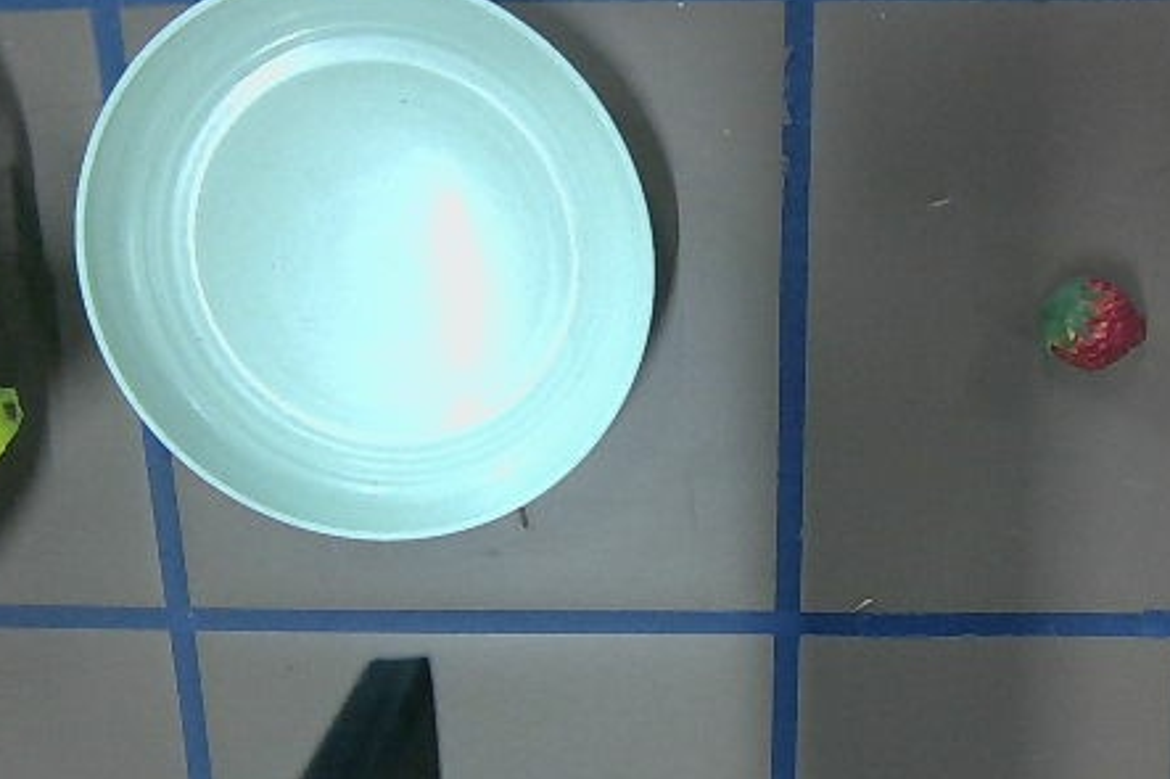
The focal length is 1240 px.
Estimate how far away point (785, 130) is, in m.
0.430
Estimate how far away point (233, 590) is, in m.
0.482
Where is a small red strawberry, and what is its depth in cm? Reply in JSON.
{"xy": [1092, 323], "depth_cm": 41.8}
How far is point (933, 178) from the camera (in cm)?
43.3
